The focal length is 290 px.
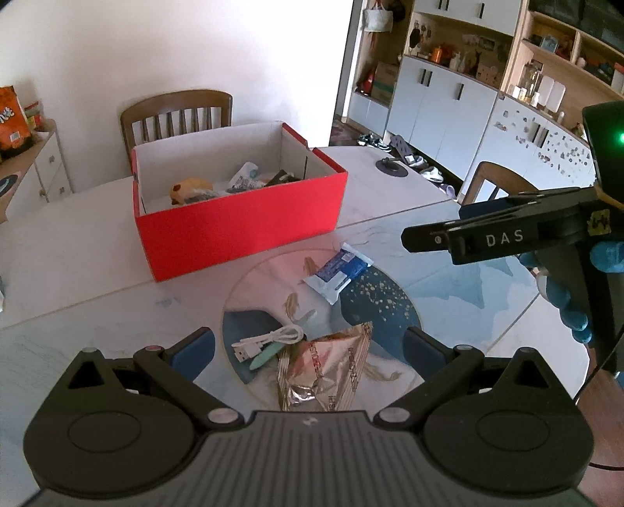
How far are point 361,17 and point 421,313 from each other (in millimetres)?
2686

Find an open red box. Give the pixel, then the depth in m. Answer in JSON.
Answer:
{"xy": [241, 218], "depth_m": 0.336}

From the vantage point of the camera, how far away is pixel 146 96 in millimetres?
867

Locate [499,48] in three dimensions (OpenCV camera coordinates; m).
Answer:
(1.456, -1.525, 1.300)

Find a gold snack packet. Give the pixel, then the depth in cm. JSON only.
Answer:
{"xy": [327, 374], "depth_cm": 25.0}

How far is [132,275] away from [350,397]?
0.308 meters

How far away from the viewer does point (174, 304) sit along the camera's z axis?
0.314 m

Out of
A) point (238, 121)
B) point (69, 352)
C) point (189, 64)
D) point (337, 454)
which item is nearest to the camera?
point (337, 454)

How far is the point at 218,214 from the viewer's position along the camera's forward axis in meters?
0.313

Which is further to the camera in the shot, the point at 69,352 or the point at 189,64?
the point at 189,64

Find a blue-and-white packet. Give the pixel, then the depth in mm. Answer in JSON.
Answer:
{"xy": [337, 270], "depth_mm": 377}

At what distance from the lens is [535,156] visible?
130.9 centimetres

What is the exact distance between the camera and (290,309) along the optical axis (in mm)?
331

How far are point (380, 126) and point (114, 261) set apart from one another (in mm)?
2557

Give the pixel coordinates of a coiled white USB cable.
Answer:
(273, 339)

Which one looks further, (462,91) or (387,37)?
(387,37)

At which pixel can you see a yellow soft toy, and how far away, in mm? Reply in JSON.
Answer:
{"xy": [188, 188], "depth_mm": 404}

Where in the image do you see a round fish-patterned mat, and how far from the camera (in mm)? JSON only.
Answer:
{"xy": [390, 308], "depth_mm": 348}

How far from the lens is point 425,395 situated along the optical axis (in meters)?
0.062

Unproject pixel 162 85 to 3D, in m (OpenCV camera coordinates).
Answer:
(-0.553, -0.658, 0.875)

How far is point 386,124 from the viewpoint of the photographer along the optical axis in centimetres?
231.8

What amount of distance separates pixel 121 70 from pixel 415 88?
2080 millimetres

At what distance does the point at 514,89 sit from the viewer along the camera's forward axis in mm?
1289
